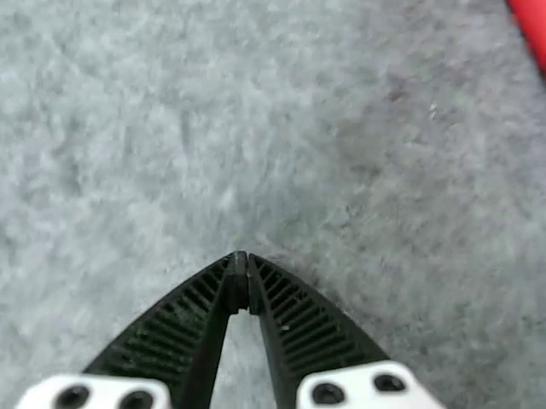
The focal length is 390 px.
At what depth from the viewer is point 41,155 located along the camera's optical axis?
136 mm

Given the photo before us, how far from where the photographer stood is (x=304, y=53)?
0.135 m

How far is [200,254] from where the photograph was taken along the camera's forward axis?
0.133 meters

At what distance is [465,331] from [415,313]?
0.67 inches

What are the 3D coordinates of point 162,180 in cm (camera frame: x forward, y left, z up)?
(13.4, 3.5, 0.7)

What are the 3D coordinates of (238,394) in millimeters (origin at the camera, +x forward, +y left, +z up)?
(130, 8, -65)

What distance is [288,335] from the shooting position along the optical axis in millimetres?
90

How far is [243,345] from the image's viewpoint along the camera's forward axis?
0.428ft

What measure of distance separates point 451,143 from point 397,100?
24 millimetres

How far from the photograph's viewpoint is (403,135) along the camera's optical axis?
13.3cm

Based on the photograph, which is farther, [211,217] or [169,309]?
[211,217]

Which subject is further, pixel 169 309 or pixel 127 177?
pixel 127 177

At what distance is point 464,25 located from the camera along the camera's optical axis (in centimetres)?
13.4

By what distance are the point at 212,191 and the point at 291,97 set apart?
0.042 meters

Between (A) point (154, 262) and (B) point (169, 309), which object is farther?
(A) point (154, 262)

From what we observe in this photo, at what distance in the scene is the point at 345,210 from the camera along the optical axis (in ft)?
0.431

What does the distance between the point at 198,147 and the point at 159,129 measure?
15 millimetres

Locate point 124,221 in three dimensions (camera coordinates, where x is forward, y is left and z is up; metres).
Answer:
(0.134, 0.048, -0.007)

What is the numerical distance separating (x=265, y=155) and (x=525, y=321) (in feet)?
0.334

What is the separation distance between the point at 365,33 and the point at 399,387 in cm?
11.2

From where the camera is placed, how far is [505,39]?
5.25 inches
